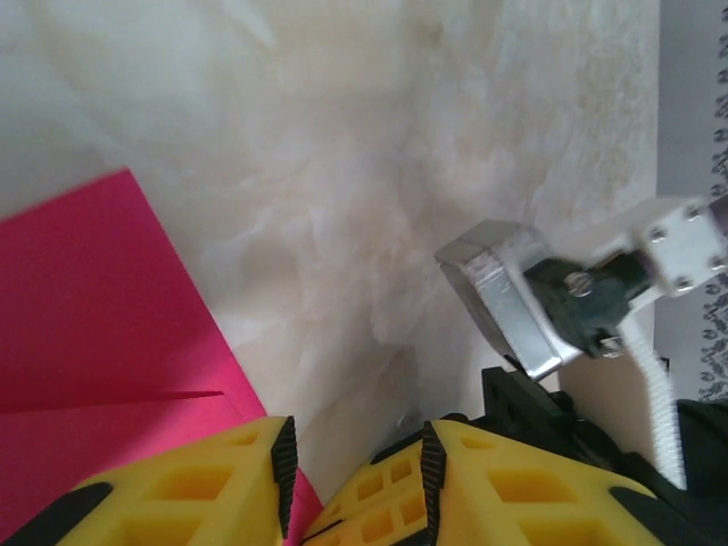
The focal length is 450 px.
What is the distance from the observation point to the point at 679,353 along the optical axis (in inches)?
22.57

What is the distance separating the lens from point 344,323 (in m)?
0.152

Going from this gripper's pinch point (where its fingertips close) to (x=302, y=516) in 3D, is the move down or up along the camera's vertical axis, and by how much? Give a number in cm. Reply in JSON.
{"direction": "down", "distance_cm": 4.3}

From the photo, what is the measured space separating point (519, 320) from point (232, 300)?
0.078 metres

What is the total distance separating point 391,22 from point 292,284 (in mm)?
100

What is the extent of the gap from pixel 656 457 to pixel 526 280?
59 millimetres

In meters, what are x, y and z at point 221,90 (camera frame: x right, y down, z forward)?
(-0.034, -0.047, 0.113)

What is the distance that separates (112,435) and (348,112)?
0.113 meters

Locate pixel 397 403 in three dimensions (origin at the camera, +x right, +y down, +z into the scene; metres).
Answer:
(0.016, 0.050, 0.176)

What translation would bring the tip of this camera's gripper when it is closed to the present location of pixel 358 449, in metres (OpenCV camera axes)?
(0.000, 0.029, 0.068)

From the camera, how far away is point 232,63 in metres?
0.115

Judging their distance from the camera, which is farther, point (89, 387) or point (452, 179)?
point (452, 179)

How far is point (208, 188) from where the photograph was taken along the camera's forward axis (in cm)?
11.3

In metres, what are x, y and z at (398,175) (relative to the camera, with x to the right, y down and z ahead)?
(0.016, -0.037, 0.166)

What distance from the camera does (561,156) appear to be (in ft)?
0.905

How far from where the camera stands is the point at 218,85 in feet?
0.370

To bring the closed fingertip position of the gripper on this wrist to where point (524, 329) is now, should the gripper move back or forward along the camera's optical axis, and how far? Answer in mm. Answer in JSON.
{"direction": "forward", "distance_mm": 28}

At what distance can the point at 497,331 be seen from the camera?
0.127 meters

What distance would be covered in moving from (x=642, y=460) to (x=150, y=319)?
13.4cm

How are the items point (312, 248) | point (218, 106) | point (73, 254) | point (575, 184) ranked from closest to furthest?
point (73, 254) < point (218, 106) < point (312, 248) < point (575, 184)

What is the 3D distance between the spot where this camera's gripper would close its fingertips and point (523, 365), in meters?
0.055

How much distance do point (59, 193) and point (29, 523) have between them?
0.062 meters

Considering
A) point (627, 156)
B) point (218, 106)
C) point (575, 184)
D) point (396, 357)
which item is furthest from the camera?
point (627, 156)

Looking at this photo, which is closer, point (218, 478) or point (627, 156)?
point (218, 478)

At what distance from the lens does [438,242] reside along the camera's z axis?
18.8 cm

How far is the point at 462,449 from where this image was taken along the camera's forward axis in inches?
2.97

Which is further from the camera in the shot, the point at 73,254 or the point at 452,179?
the point at 452,179
